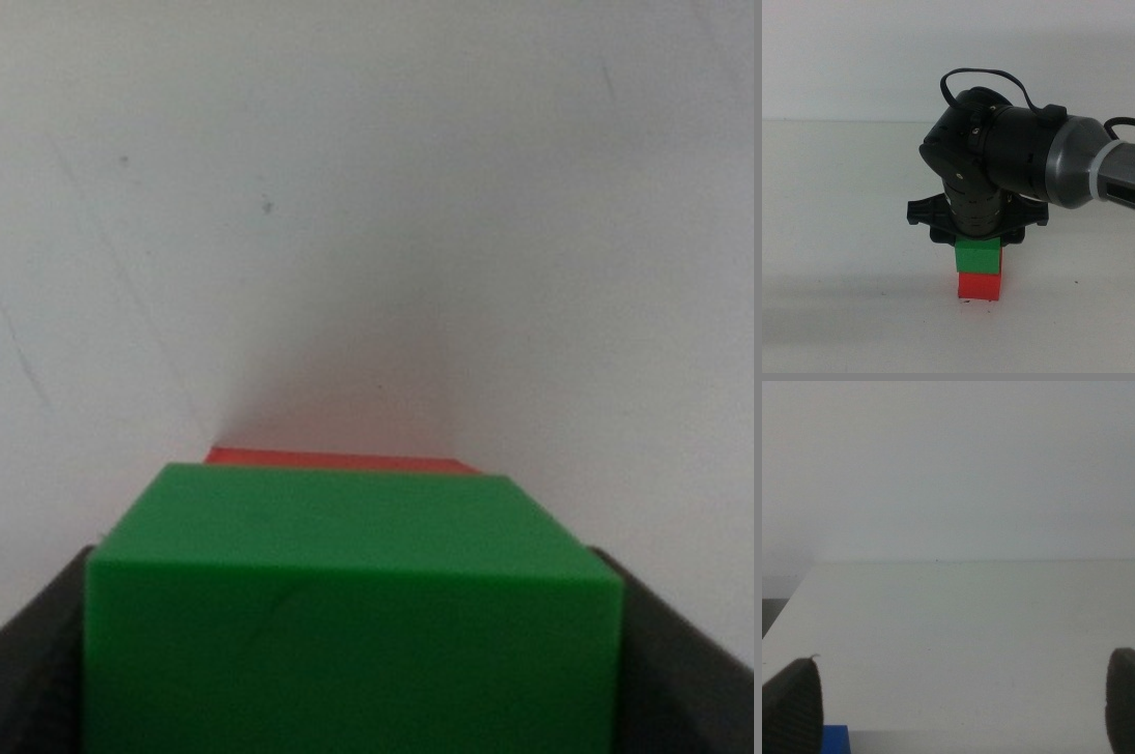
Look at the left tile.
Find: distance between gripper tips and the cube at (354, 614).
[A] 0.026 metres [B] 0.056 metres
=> A
